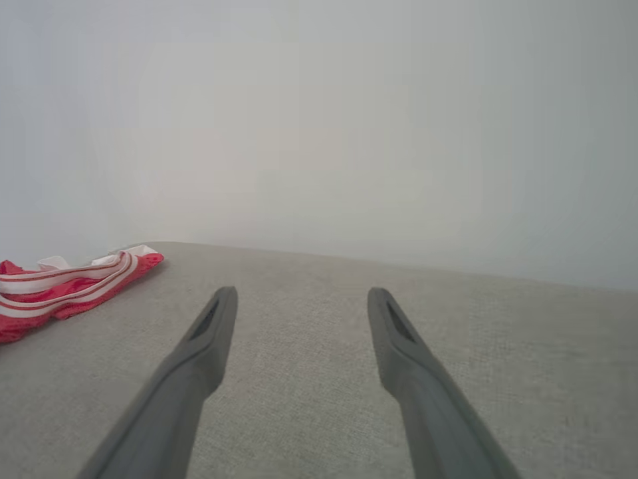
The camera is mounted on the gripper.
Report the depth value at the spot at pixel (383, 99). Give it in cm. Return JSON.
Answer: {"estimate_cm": 41}
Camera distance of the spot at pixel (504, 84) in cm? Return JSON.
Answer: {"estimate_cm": 37}
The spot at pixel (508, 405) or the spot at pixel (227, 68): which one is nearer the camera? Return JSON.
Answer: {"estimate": "spot at pixel (508, 405)"}
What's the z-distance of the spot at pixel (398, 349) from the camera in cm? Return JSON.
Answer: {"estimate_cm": 8}
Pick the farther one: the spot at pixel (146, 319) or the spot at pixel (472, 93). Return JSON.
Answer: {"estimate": "spot at pixel (472, 93)"}
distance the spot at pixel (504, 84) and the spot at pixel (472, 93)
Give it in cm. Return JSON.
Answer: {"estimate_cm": 3}
